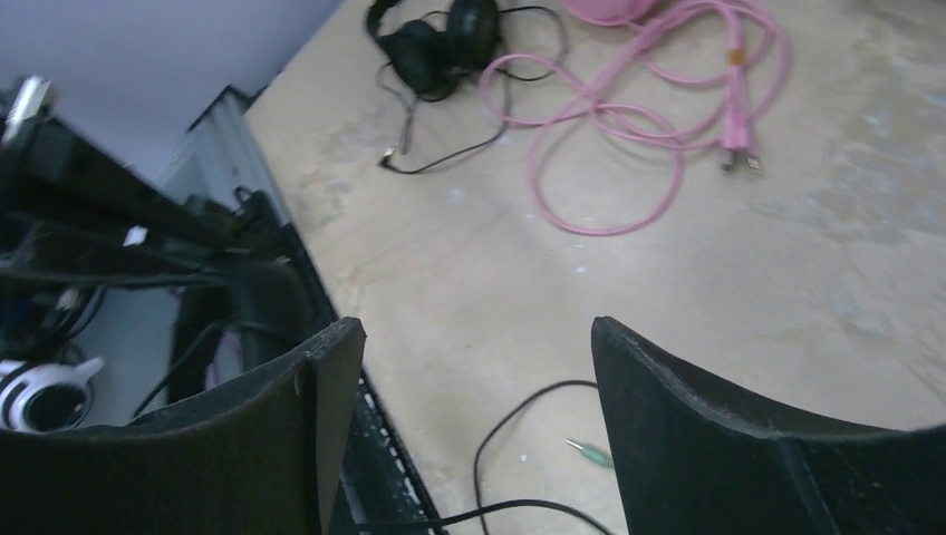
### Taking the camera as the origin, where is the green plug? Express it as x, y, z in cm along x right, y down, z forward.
(8.7, 14.1, 38.1)

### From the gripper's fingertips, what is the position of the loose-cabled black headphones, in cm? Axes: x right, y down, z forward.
(-4.4, -23.0, 32.3)

